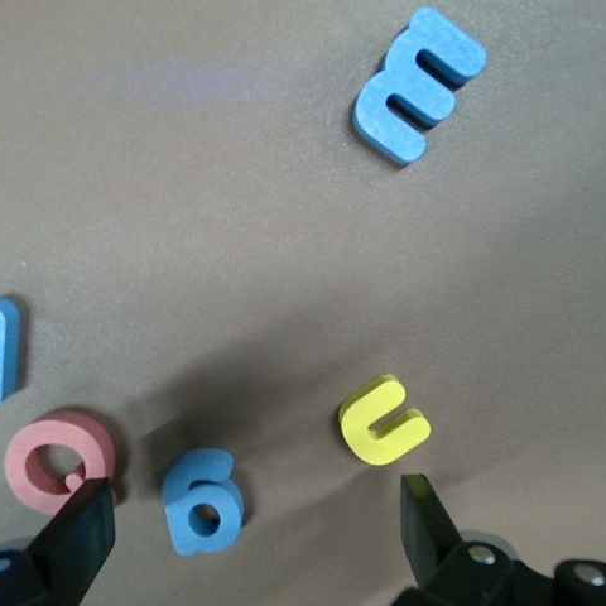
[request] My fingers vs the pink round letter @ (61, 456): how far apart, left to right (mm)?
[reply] Left 64 millimetres
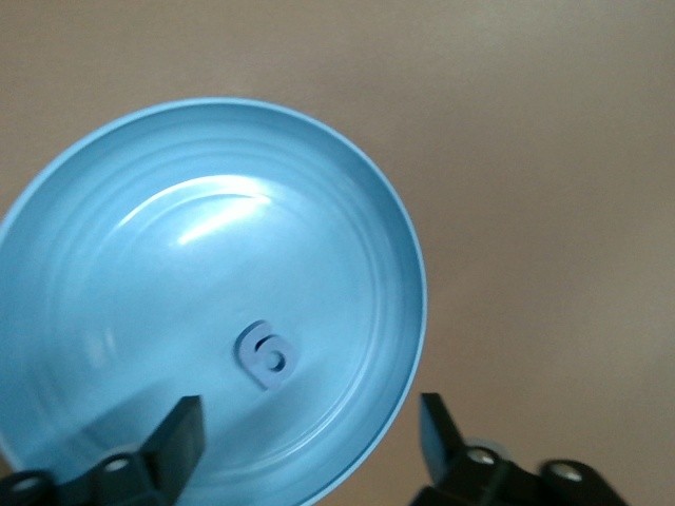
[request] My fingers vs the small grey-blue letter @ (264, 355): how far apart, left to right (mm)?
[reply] Left 26 millimetres
